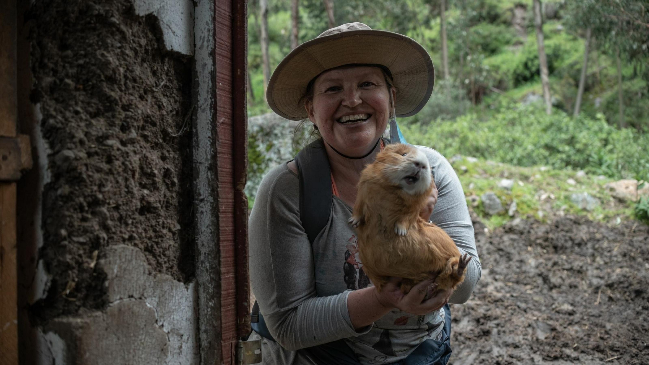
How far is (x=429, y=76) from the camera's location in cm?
278

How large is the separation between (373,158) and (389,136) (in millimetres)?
307

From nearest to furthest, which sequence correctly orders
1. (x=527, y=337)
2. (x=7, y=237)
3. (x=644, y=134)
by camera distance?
(x=7, y=237)
(x=527, y=337)
(x=644, y=134)

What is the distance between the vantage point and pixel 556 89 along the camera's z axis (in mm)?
20125

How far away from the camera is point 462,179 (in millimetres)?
7836

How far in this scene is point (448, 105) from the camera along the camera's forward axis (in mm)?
17594

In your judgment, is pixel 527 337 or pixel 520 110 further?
pixel 520 110

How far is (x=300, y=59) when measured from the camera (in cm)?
248

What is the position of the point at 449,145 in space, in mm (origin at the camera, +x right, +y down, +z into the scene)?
(3466, -1035, 12578)

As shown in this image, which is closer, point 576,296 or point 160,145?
point 160,145

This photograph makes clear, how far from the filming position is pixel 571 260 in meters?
5.93

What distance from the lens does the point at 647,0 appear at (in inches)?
329

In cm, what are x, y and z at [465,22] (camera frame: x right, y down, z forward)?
(664, -755, 2134)

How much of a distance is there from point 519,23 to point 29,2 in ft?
94.7

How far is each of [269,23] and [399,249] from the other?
31.4 meters

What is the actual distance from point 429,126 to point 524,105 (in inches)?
169

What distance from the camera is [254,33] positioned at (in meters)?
30.0

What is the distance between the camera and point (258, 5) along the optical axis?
82.8 feet

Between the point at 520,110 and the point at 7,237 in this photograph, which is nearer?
the point at 7,237

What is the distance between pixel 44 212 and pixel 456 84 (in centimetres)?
2128

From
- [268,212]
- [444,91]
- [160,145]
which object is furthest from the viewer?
[444,91]

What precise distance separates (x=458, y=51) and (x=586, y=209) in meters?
16.3

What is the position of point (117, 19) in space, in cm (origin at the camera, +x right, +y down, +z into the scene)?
(-73, -57, 158)
